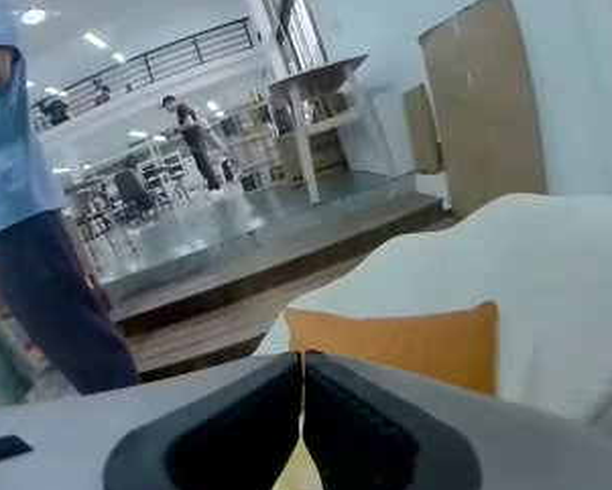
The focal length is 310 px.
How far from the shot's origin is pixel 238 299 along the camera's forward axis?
56.74 inches

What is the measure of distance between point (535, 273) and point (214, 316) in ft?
4.10

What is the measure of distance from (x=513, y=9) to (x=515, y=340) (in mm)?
1073

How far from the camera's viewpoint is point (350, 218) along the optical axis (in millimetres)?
1676

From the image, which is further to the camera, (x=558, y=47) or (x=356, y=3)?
(x=356, y=3)

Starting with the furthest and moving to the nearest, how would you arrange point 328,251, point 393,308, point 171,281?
point 171,281 → point 328,251 → point 393,308

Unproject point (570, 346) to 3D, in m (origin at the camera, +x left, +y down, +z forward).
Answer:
(-0.374, 0.157, 0.354)

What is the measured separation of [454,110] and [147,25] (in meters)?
5.89

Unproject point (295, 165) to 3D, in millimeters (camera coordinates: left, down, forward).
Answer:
(98, -753, 2846)

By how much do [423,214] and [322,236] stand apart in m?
0.53

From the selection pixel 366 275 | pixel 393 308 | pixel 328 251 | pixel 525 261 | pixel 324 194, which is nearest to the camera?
pixel 525 261

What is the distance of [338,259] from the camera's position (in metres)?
1.47

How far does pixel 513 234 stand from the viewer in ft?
1.60

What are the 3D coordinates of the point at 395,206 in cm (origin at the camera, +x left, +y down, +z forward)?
(-49.3, -20.6, 163.6)

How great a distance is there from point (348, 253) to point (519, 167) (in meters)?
0.84

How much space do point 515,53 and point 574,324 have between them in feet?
3.27

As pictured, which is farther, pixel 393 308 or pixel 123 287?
pixel 123 287

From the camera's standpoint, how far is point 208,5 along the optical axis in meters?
4.41

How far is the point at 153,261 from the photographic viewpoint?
1823 millimetres

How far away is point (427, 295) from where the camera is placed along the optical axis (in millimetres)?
591

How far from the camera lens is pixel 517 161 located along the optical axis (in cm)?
104.8

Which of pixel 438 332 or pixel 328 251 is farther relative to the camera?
pixel 328 251

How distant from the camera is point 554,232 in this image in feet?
1.39
